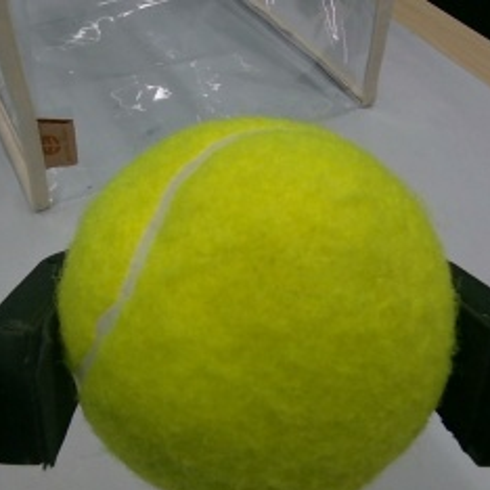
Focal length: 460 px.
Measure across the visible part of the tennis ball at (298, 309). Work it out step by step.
Real span: about 5.9 cm
Edge pixels: (59, 309), (453, 309)
Span in pixels = 453 - 59 = 394 px
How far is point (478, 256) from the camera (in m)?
0.257
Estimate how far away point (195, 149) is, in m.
0.067
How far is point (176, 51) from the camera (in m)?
0.369
